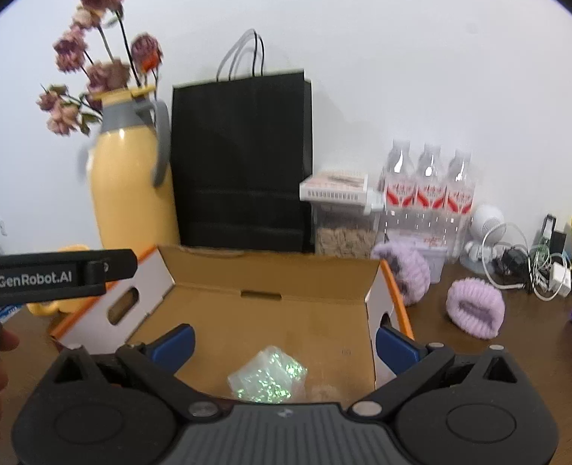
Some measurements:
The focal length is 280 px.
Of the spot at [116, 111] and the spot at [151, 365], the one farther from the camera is the spot at [116, 111].
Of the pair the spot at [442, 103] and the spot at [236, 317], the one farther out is the spot at [442, 103].
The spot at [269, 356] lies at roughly 8.1 inches from the camera.
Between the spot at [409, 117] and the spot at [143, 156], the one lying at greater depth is the spot at [409, 117].
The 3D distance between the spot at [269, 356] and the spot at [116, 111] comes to 15.3 inches.
